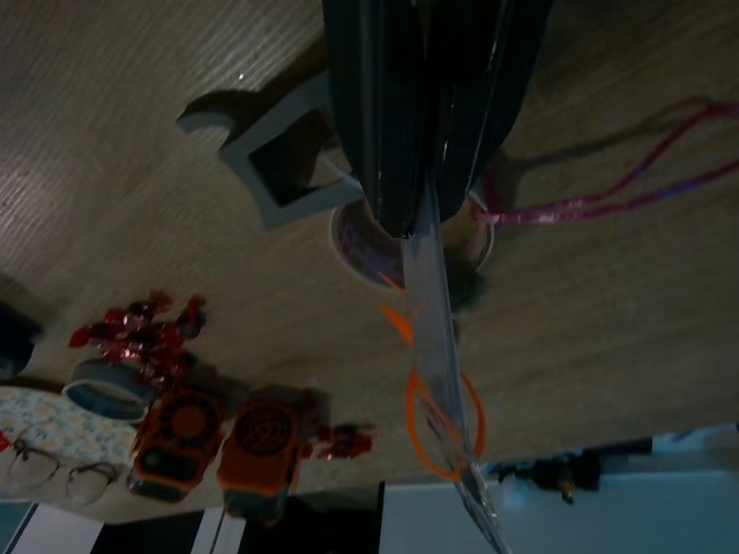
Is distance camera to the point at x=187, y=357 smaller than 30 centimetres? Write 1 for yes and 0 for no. 0
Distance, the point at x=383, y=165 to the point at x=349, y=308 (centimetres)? 28.5
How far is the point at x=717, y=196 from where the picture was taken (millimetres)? 266
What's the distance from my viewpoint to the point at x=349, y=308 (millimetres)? 360
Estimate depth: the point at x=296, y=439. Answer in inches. 18.8
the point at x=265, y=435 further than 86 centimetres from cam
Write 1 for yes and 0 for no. 0
